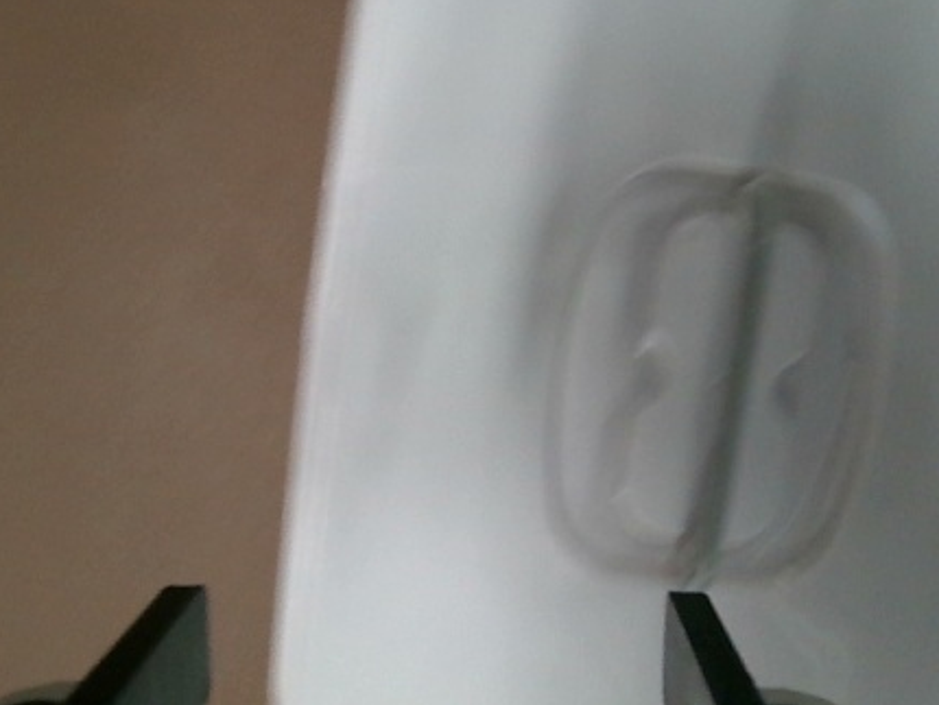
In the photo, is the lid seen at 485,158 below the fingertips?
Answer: No.
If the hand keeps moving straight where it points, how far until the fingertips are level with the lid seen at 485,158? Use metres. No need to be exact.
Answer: Something like 0.06 metres.
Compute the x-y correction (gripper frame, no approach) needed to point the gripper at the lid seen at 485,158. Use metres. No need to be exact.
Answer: Go 0.01 metres right and 0.09 metres up.
